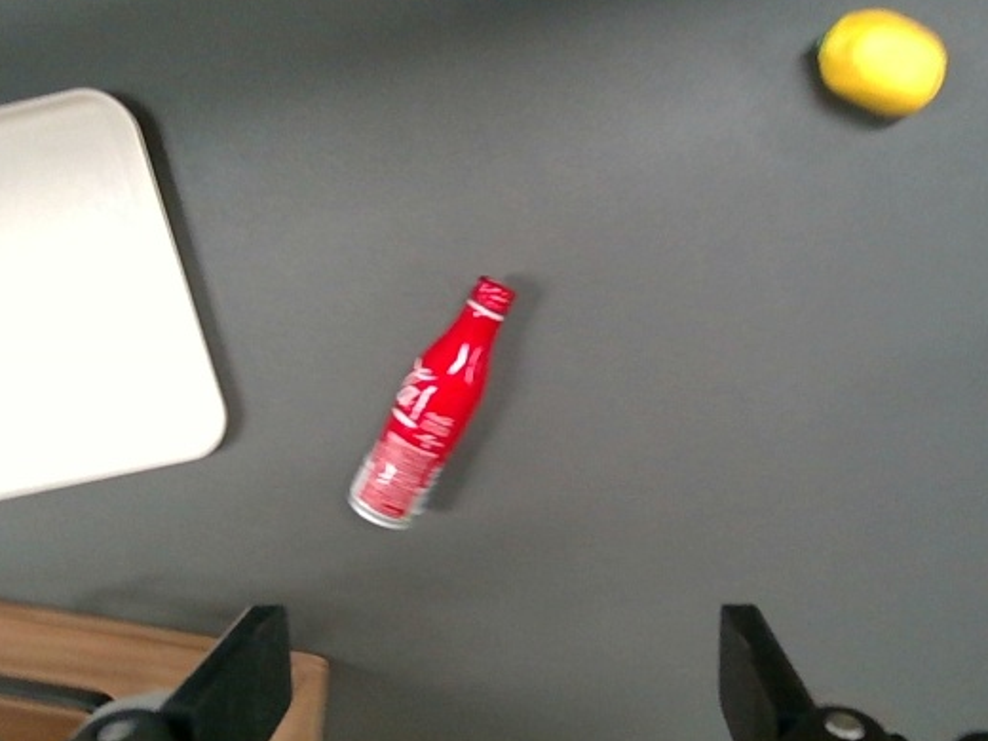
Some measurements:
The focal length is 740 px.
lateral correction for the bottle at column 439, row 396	Left
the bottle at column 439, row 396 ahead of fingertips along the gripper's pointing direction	0.327 meters
